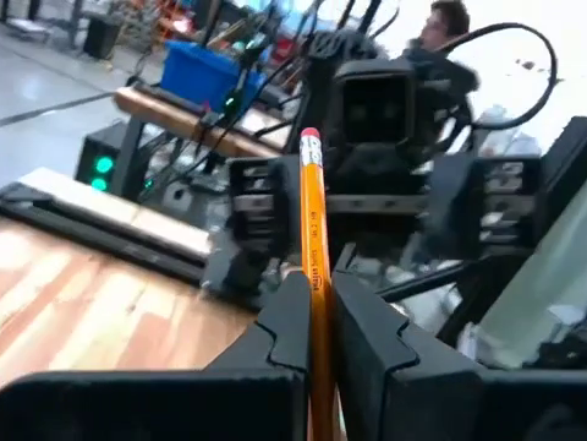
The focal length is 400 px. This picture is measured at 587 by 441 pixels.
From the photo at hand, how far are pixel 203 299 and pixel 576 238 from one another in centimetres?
272.8

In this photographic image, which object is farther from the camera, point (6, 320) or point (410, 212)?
point (6, 320)

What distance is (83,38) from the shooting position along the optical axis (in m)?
5.063

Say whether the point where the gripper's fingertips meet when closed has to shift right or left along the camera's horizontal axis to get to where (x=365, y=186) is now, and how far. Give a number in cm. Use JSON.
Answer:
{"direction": "right", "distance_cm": 3.9}

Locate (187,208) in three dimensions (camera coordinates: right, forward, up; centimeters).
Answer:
(-65.1, 243.5, 7.1)

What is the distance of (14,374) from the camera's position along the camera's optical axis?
0.363 m

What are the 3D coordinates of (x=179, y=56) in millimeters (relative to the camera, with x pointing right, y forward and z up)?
(-515, 1778, 735)

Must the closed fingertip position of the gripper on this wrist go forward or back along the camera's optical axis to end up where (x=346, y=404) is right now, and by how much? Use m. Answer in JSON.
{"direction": "back", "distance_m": 0.028}

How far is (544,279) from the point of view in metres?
2.582

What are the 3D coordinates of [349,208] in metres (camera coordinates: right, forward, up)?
(0.037, 0.265, 0.008)

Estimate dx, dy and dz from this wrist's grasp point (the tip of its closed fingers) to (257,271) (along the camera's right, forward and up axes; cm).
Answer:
(-6.4, 49.5, -5.7)

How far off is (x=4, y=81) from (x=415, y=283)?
4057 mm

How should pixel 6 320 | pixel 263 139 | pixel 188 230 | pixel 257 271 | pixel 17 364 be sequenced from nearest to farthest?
pixel 17 364 < pixel 6 320 < pixel 257 271 < pixel 188 230 < pixel 263 139

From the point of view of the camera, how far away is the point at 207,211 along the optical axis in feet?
8.277

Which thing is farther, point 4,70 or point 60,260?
point 4,70

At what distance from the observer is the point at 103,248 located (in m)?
0.577

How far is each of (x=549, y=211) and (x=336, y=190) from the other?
44.7cm

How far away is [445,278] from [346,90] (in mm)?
426

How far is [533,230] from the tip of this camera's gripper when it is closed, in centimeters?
18.8

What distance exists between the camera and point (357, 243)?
0.269 metres

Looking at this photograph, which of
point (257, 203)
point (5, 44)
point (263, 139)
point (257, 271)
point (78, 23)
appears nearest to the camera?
point (257, 203)

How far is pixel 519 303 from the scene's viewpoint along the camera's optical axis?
2.612m

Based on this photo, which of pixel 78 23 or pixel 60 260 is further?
pixel 78 23

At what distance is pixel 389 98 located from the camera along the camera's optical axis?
27.1 cm

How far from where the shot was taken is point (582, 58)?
2.998m

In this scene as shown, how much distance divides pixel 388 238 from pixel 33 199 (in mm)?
557

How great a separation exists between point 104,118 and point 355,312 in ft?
13.359
